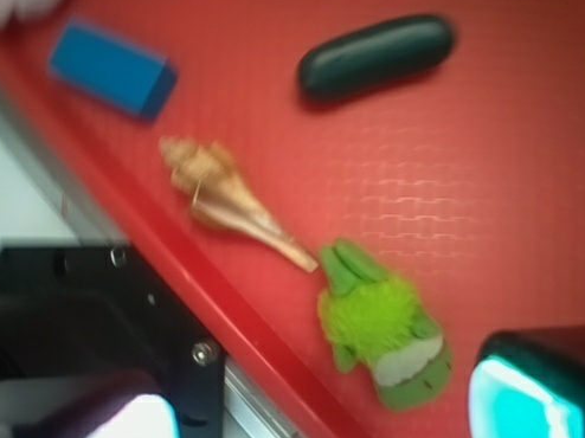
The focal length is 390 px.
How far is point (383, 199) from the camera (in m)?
0.182
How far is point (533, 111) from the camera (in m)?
0.184
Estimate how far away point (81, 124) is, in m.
0.188
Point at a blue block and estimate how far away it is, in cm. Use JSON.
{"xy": [123, 73], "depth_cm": 17.8}
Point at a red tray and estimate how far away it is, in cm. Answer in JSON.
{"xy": [532, 179], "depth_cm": 18.2}
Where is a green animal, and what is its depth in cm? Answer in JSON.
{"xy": [377, 322], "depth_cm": 14.1}
